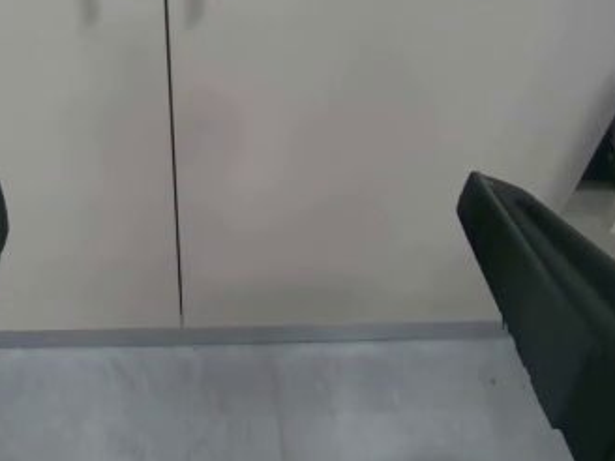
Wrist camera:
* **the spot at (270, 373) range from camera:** 831 mm
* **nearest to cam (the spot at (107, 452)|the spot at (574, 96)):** the spot at (574, 96)
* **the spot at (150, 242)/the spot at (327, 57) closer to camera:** the spot at (327, 57)
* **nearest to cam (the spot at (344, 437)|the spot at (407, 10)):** the spot at (407, 10)
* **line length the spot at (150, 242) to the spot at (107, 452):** 289 mm
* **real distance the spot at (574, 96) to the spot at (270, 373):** 486 mm
